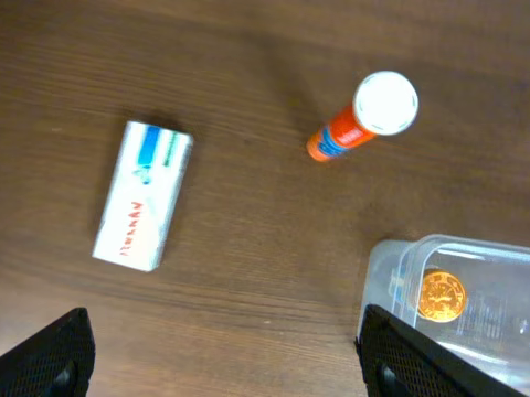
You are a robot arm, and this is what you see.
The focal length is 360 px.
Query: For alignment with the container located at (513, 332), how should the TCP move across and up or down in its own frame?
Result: 261 millimeters right, 181 millimeters down
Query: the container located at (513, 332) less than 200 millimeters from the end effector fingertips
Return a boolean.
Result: false
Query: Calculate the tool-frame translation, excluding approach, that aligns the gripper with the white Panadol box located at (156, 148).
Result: 63 millimeters left, 24 millimeters down
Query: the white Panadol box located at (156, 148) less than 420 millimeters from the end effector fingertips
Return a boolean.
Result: true
